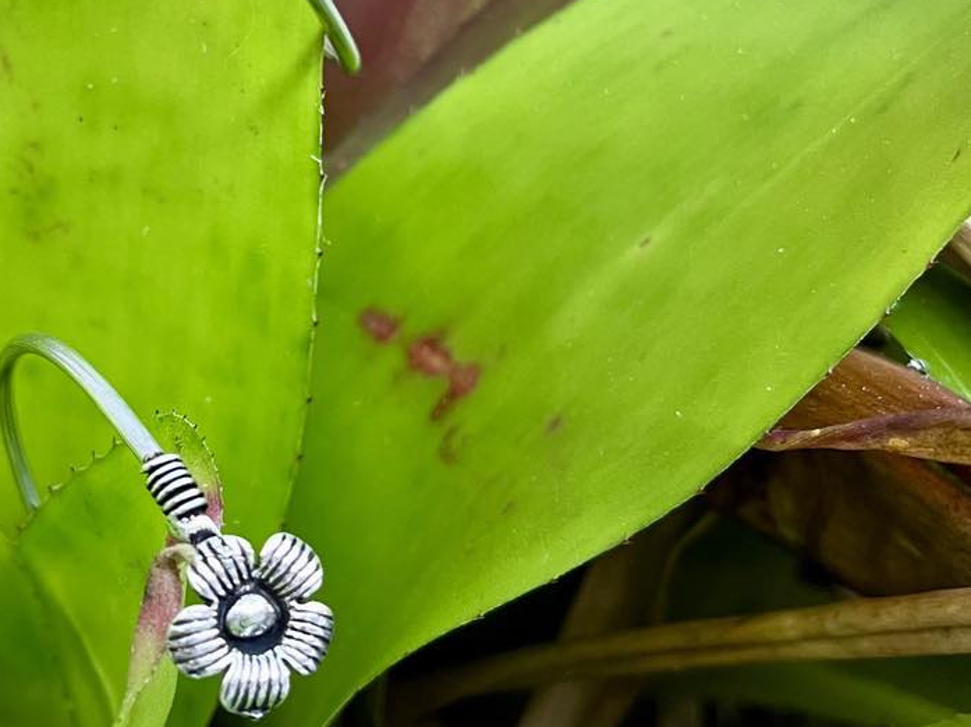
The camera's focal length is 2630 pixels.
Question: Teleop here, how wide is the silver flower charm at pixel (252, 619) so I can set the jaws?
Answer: 1.4 cm

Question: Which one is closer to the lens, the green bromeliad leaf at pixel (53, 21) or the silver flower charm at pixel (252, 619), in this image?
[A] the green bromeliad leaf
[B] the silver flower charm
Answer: [B] the silver flower charm

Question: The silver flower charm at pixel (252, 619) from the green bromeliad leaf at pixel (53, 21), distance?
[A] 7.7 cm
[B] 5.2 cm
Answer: [A] 7.7 cm

